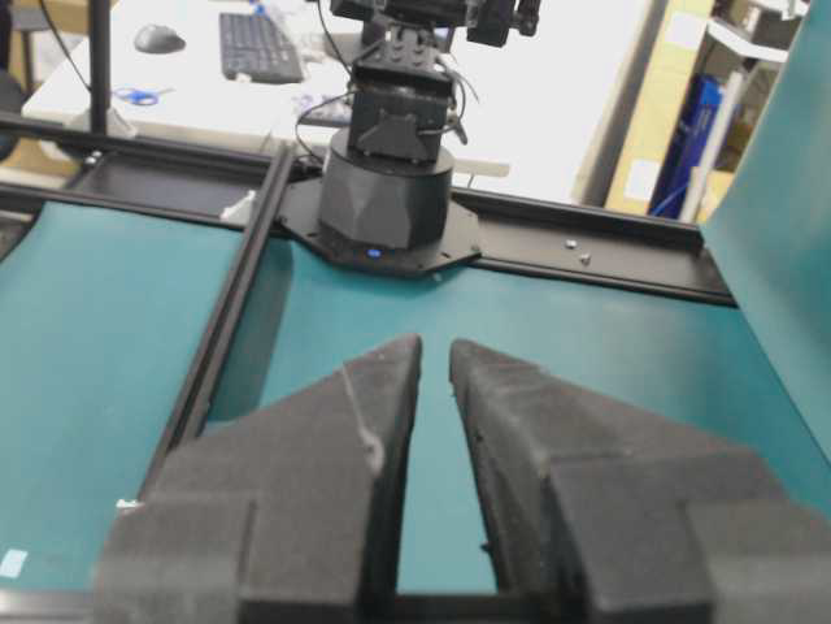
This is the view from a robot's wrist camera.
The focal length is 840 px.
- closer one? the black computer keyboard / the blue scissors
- The blue scissors
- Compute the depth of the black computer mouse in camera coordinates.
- 133.5 centimeters
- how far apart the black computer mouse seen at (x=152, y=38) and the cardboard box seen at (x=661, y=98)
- 146.2 centimeters
